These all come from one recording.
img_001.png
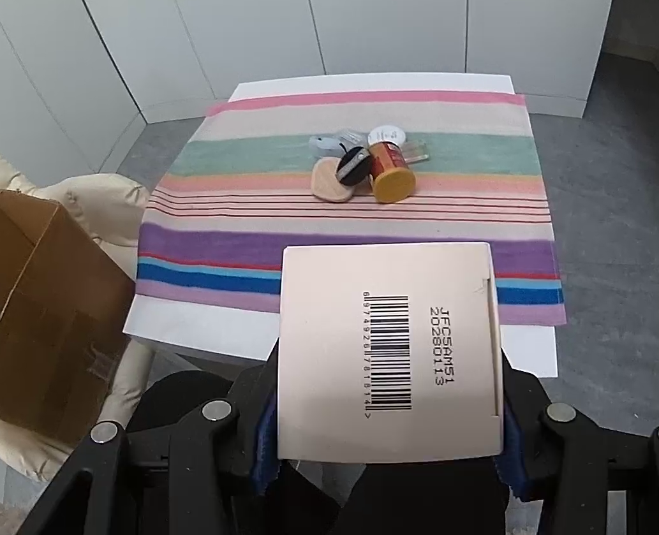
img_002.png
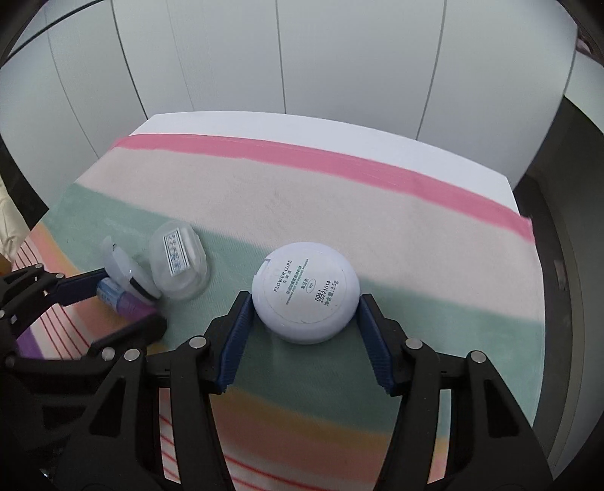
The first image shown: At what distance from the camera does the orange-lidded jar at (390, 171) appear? Approximately 457 mm.
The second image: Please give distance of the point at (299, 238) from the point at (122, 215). I get 167 mm.
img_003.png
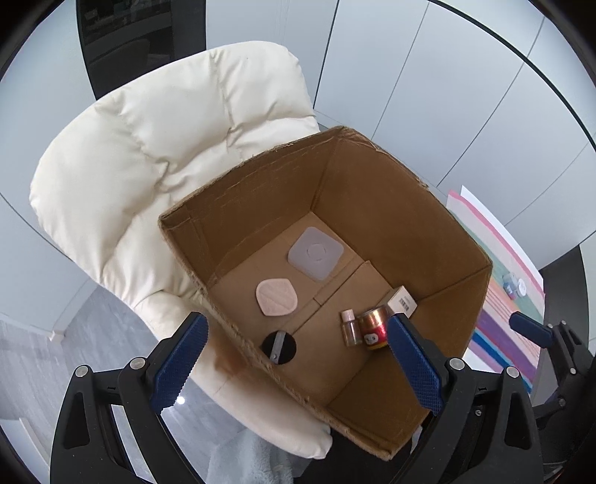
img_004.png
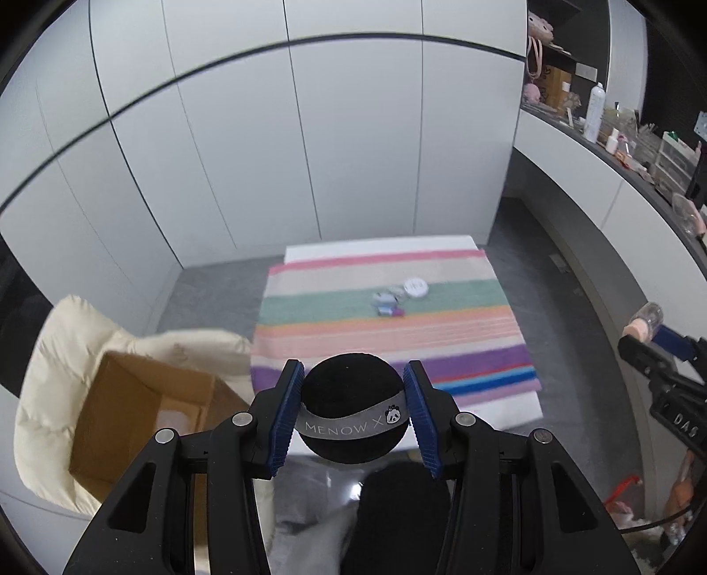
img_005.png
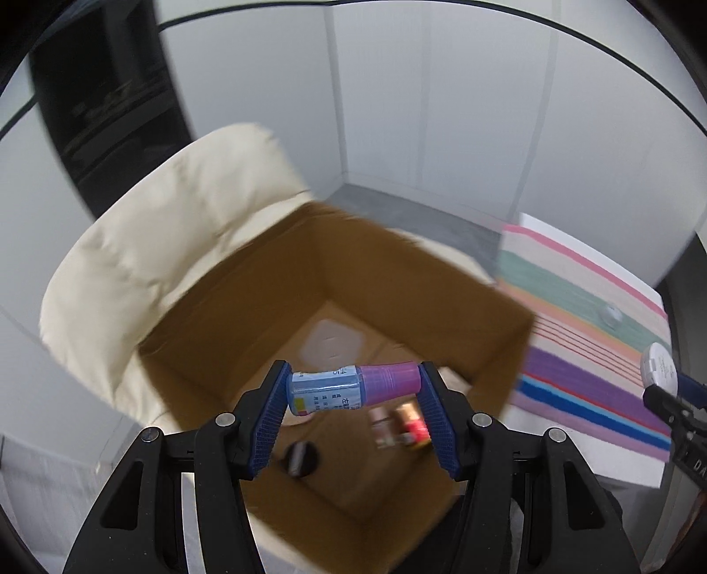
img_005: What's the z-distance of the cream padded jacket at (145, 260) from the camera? Approximately 308 mm.
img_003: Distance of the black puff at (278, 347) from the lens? 318 mm from the camera.
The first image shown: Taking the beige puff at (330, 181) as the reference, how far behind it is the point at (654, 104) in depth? That's about 543 mm.
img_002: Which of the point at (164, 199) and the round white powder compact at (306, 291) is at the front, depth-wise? Pretty sure it's the round white powder compact at (306, 291).
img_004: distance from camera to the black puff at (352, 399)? Approximately 107 mm.
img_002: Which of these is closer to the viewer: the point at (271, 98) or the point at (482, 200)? The point at (482, 200), it seems.
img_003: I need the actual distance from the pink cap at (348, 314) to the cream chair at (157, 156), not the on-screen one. Approximately 382 mm.
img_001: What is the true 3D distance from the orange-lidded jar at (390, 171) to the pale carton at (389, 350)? The distance is about 402 mm.
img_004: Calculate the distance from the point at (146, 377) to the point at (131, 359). About 88 mm, straight-line.
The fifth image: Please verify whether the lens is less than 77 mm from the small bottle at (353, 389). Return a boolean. False
